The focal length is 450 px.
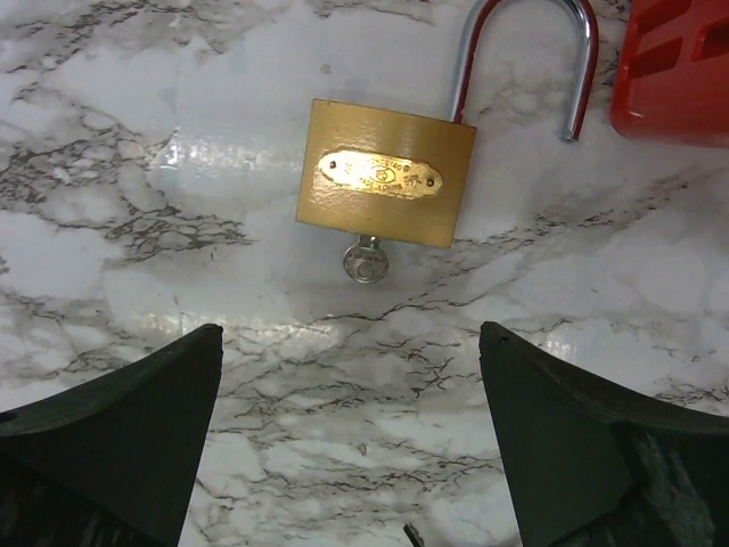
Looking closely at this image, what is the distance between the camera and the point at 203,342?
0.133 m

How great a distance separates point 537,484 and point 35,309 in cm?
23.8

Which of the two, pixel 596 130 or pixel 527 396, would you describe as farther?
pixel 596 130

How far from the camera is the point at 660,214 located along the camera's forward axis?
0.193 m

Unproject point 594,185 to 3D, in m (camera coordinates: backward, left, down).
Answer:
(-0.192, -0.098, -0.039)

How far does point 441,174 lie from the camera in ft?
0.591

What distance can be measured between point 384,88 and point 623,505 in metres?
0.169

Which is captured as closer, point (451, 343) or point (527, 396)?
point (527, 396)

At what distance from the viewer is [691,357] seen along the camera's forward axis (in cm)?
20.8

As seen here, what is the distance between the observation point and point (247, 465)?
9.23 inches

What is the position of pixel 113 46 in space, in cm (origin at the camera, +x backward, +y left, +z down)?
(-18.9, 10.9, -9.8)

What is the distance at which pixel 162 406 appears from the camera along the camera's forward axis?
0.347 ft

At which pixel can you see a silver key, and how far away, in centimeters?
(366, 261), 20.4 centimeters

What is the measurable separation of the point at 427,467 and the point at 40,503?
19.2 centimetres

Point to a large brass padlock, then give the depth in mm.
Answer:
(387,171), 179 mm

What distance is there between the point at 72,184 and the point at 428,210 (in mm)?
163

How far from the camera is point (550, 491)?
9.2 centimetres

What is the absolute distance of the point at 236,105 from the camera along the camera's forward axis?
0.630 feet

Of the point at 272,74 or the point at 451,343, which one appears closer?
the point at 272,74
